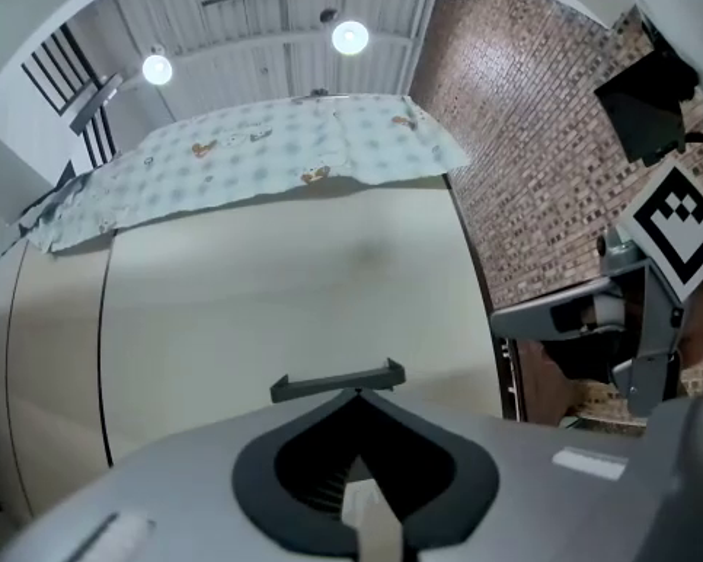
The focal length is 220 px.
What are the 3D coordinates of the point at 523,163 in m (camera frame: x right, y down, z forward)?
(1.632, -1.117, 1.617)

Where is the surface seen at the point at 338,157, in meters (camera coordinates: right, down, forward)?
(-0.029, -0.268, 0.440)

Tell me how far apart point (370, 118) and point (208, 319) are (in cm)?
64.5

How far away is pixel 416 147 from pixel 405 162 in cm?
6.6

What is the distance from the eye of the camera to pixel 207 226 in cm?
42.3

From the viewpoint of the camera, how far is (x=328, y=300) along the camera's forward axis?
1.280ft

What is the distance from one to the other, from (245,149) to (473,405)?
2.528ft

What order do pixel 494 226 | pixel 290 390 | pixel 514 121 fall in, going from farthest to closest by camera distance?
pixel 494 226
pixel 514 121
pixel 290 390

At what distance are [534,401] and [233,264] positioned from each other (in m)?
1.994

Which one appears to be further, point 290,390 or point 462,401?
point 462,401

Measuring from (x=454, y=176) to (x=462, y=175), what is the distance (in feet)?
0.570

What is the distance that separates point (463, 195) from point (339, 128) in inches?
108.99

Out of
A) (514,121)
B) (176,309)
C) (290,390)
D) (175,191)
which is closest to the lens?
(290,390)

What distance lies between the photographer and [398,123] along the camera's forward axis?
528 millimetres

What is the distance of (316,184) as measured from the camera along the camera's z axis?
464 millimetres

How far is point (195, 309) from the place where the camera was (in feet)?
1.223

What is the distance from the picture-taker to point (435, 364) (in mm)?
365

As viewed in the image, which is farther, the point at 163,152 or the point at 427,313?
the point at 163,152

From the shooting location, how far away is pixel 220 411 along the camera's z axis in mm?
323

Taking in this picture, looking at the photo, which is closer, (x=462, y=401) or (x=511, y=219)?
(x=462, y=401)

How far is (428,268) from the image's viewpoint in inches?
16.48

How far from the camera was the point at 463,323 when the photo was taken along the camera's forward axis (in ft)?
1.279

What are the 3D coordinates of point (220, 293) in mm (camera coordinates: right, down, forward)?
(-251, 24, 384)
